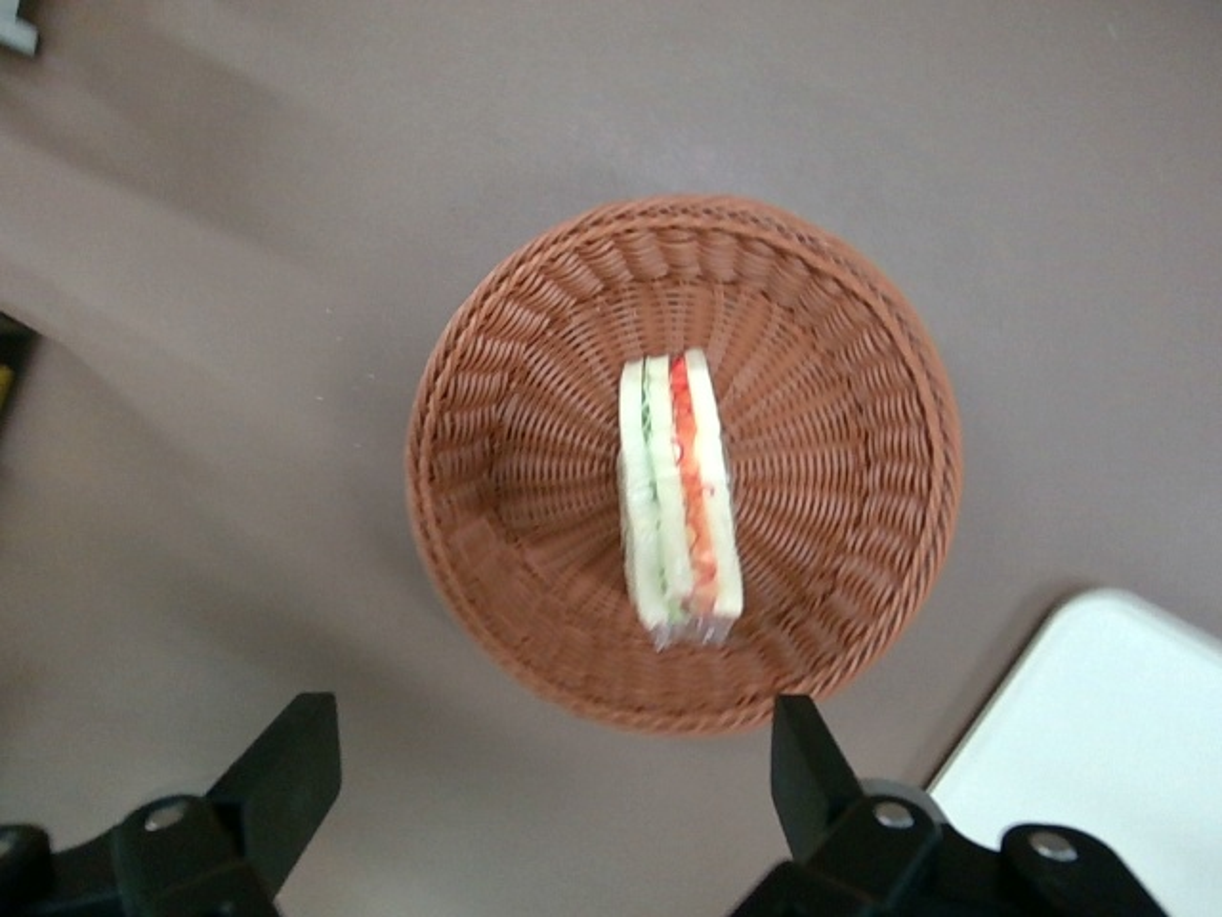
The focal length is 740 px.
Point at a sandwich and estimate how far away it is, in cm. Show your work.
Pixel: (680, 501)
Opposite edges: (621, 506), (729, 493)
Apparent size = √((729 - 621)² + (506 - 493)²) = 109 px
True size ≈ 5.2 cm
Distance = focal length × true size / apparent size = 740 × 5.2 / 109 = 35.3 cm
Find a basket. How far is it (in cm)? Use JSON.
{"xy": [839, 383], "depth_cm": 41.6}
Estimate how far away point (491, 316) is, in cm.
38.5
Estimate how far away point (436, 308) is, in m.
0.44
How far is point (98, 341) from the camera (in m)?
0.45
